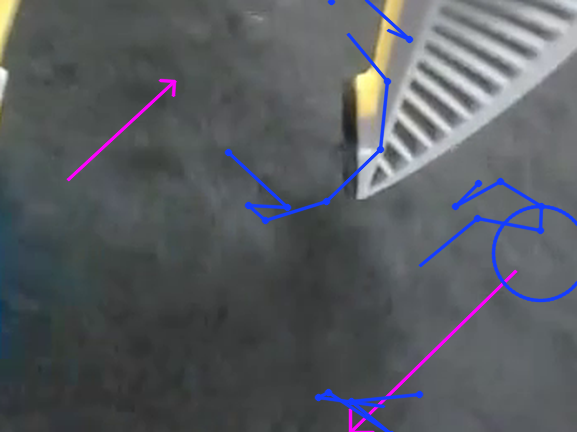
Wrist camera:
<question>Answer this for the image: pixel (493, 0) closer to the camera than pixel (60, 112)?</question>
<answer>yep</answer>
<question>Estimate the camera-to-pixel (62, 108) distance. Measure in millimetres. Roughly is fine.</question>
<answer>126 mm</answer>
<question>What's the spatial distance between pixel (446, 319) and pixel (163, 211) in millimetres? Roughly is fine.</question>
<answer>48 mm</answer>
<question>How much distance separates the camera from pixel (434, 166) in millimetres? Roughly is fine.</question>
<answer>130 mm</answer>
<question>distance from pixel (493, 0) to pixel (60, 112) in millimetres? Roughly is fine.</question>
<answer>71 mm</answer>
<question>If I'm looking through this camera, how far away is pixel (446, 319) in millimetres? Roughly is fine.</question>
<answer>118 mm</answer>
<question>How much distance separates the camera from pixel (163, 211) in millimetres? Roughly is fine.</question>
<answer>120 mm</answer>
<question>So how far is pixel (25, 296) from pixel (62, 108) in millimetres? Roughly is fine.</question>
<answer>32 mm</answer>
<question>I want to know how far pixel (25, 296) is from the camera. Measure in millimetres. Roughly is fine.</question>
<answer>112 mm</answer>
